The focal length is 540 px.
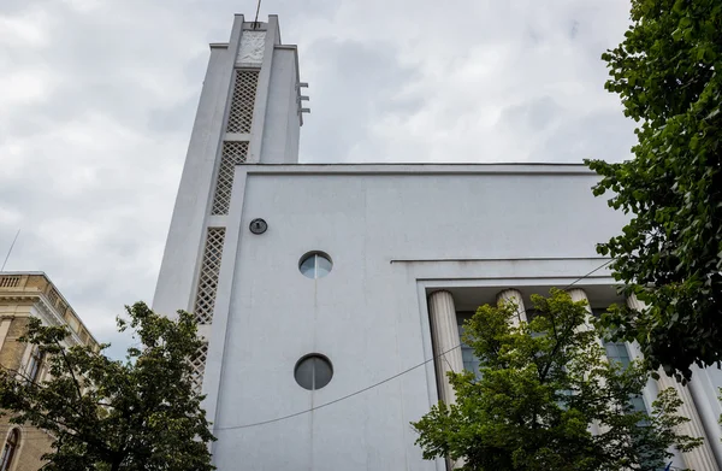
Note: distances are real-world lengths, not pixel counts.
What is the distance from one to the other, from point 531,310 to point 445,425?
7.04m

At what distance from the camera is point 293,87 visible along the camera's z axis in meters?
24.7

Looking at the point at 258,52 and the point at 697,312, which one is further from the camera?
the point at 258,52

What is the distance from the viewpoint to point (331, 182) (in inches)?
720

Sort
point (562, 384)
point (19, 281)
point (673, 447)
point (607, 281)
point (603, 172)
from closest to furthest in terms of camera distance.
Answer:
1. point (603, 172)
2. point (562, 384)
3. point (673, 447)
4. point (607, 281)
5. point (19, 281)

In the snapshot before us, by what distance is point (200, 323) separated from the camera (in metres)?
17.2

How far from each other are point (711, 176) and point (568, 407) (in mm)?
5919

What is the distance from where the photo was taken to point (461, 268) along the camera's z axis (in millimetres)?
16406

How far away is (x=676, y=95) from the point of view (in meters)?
7.89

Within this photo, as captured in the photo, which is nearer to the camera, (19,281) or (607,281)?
(607,281)

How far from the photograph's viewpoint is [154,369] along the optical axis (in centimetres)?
1127

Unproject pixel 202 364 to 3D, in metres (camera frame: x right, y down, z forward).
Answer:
(-4.71, 3.83, 16.03)

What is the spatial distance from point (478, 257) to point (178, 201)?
10.9 metres

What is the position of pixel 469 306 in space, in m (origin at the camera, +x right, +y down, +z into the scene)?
(3.47, 2.26, 17.17)

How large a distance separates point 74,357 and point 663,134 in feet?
38.0

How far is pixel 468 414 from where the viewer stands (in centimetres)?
1057

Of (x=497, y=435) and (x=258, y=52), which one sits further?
(x=258, y=52)

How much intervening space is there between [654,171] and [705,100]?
1362 mm

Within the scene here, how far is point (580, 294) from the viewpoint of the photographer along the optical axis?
16.2 meters

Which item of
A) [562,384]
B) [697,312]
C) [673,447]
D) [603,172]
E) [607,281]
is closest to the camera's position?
[697,312]

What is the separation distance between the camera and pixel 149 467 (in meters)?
10.6

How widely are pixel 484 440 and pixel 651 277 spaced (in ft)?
13.6

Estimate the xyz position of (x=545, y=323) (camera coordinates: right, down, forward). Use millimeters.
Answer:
(3725, 1772, 10859)
